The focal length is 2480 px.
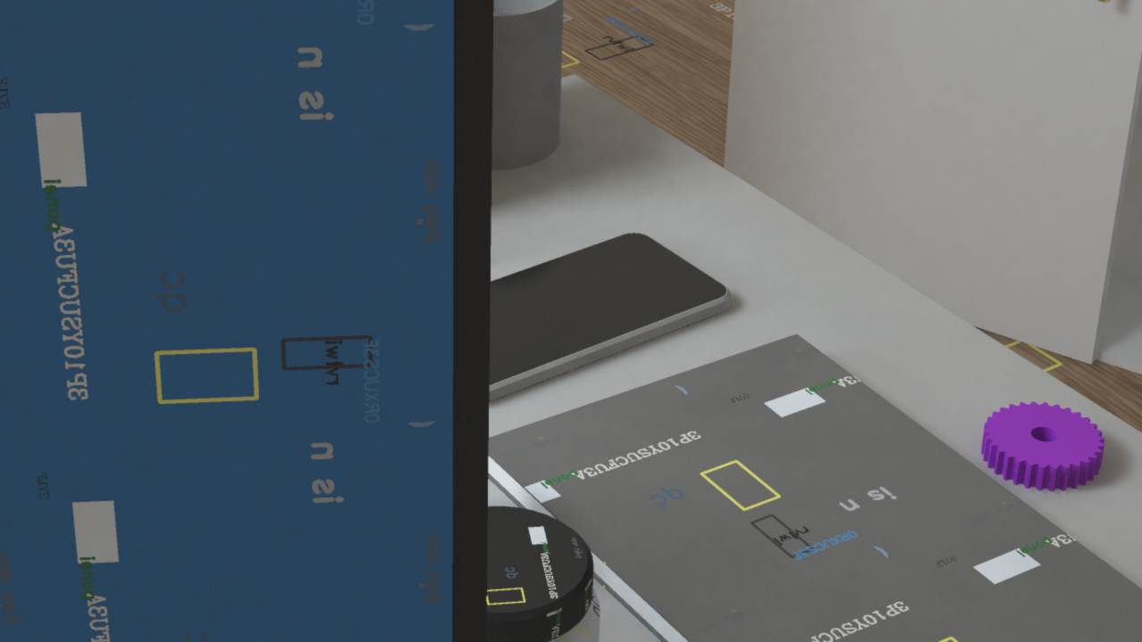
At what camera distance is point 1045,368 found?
224.8 cm

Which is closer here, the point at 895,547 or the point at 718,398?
the point at 895,547

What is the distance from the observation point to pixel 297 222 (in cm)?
58.1

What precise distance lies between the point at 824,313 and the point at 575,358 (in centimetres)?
12.6

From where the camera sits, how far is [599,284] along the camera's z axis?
1135 millimetres

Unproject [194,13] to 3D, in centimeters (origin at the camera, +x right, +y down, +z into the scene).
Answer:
(-8.3, -6.8, 55.1)

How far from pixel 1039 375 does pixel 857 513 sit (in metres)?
0.156

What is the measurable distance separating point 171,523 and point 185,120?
0.113 metres

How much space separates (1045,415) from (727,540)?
6.63 inches

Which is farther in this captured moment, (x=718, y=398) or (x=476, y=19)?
(x=718, y=398)

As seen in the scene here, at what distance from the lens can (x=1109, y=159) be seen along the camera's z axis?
2.149 meters

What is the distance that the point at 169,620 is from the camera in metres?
0.637

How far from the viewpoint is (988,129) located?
2.203m

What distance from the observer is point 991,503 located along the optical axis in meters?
0.989

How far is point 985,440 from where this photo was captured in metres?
1.032

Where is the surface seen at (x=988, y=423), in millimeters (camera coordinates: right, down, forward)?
(175, 43, 1039)
